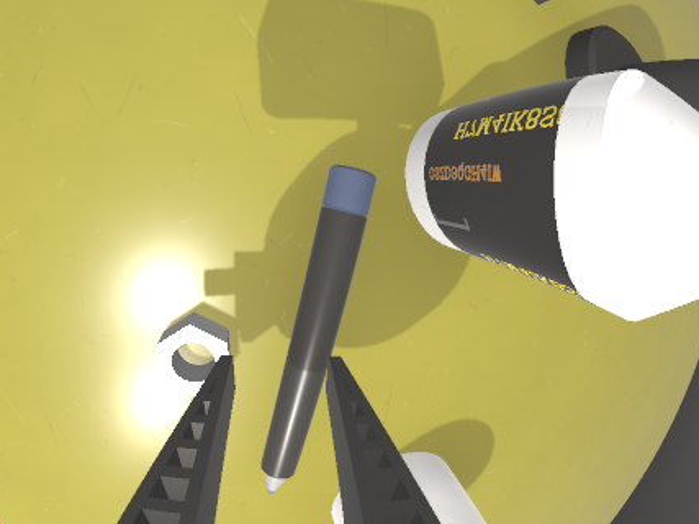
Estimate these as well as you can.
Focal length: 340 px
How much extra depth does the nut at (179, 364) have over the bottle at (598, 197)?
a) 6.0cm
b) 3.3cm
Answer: a
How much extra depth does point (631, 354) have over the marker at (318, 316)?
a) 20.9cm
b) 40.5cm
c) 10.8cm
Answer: c
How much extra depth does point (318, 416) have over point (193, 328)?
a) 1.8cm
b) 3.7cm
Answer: b
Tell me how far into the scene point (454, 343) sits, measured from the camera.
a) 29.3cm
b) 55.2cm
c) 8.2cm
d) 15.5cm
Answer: d
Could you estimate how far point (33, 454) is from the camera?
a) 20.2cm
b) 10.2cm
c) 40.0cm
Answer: b
